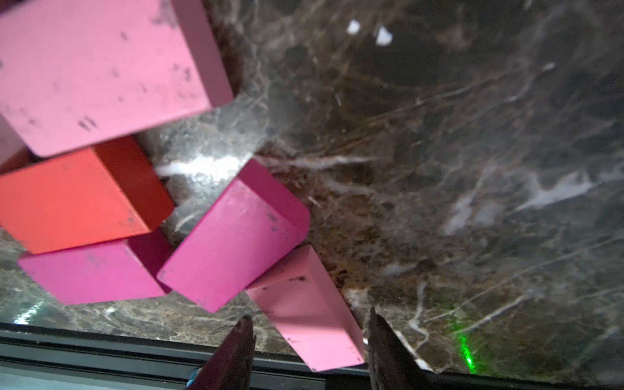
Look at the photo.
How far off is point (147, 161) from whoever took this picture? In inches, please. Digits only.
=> 3.1
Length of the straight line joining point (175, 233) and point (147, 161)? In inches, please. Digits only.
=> 1.2
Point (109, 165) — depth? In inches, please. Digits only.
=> 2.7
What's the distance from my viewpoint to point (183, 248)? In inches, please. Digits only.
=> 3.1
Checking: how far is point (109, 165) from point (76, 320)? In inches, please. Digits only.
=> 5.6
